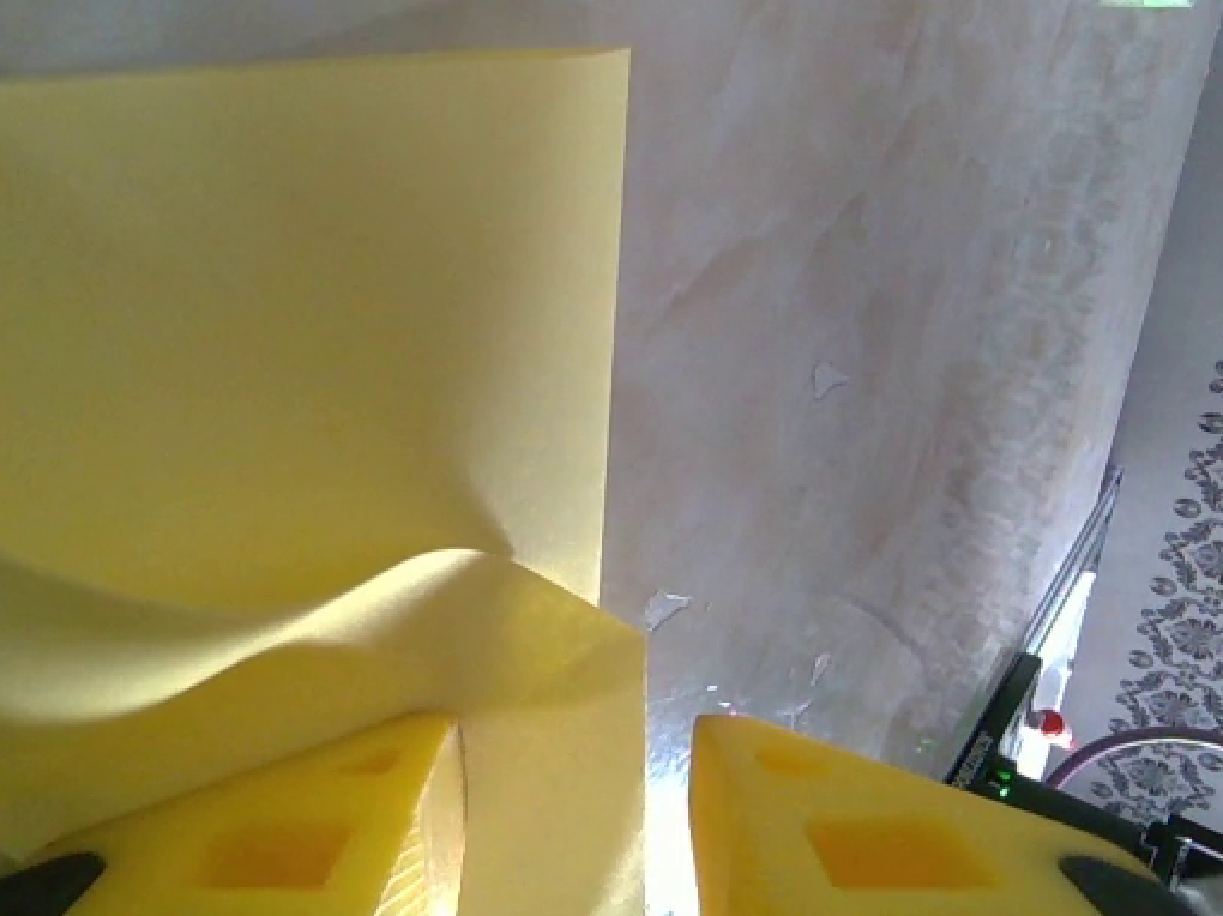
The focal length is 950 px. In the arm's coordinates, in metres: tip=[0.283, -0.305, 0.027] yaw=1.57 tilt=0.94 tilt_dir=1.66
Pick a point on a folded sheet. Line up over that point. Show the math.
Folded sheet: at (224, 312)
Where the gripper would land: (502, 721)
Gap right in the picture ≈ -0.023 m
Gap up in the picture ≈ 0.049 m
Picture right, in the arm's axes = (cos(yaw), sin(yaw)) = (cos(1.57), sin(1.57)) = (0.001, 1.000)
Picture up, in the arm's axes = (-sin(yaw), cos(yaw)) = (-1.000, 0.001)
Move = gap right * picture right + gap up * picture up = -0.023 * (0.001, 1.000) + 0.049 * (-1.000, 0.001) = (-0.049, -0.023) m
New position = tip + move = (0.283, -0.305) + (-0.049, -0.023) = (0.234, -0.328) m
Length of the move = sqrt((-0.049)^2 + (-0.023)^2) = 0.054 m
Lined up before the move (within 0.02 m)? 0.054 >= 0.02, so no
